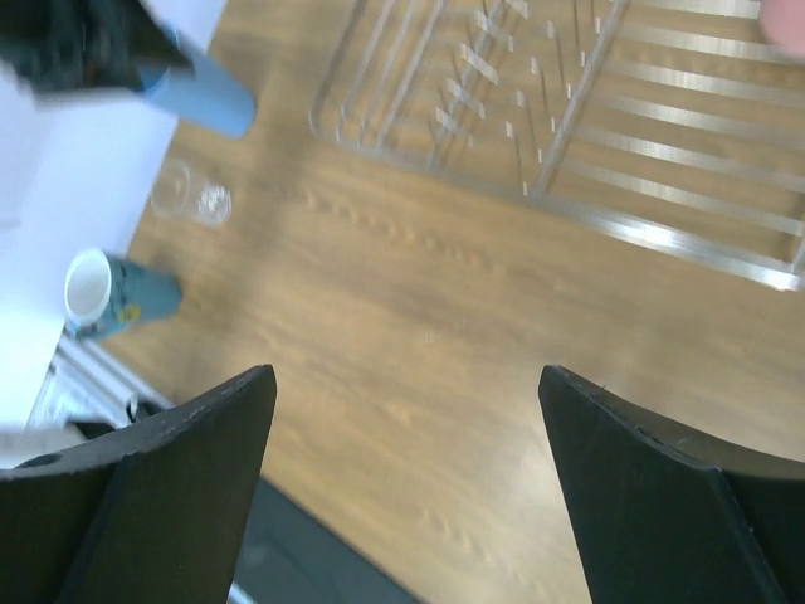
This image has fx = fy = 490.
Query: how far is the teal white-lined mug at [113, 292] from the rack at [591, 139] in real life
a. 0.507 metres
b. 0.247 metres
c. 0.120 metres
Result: a
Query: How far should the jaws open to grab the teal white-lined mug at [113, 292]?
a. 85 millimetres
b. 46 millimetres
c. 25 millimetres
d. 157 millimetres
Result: a
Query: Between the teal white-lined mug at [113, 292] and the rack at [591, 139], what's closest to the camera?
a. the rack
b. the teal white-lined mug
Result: a
